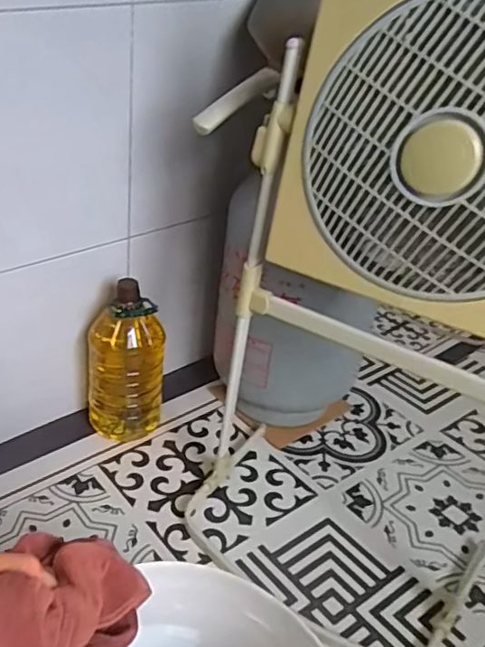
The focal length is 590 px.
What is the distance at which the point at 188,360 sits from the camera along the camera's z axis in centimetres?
142.6

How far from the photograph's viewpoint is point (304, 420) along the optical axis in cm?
132.8

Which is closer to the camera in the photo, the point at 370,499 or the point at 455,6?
the point at 455,6

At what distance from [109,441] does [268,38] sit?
2.668 ft

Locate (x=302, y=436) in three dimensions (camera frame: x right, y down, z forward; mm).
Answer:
(114, 251, 1306)

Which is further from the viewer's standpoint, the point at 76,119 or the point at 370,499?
the point at 370,499

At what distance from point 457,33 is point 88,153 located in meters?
0.622

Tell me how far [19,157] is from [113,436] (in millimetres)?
597

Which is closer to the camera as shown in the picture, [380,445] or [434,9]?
[434,9]

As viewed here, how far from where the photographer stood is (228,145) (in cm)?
120.7

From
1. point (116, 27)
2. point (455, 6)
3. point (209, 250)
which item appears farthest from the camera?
point (209, 250)

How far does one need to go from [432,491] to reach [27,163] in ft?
3.259

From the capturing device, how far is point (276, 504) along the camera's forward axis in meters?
1.143

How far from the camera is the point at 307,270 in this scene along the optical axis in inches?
33.25

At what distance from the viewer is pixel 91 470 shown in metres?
1.132

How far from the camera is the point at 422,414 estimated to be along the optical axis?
1.435 m

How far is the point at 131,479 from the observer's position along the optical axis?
44.65 inches

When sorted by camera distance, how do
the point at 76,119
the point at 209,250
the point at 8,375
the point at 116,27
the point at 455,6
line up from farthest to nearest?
the point at 209,250 → the point at 8,375 → the point at 76,119 → the point at 116,27 → the point at 455,6

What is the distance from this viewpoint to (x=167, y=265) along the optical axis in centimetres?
123.6

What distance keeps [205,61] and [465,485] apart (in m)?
0.963

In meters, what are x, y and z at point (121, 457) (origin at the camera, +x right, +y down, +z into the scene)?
(-0.258, 0.282, 1.176)

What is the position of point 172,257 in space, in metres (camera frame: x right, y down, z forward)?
(-0.158, -0.135, 1.236)

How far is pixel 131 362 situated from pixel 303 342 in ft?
1.101
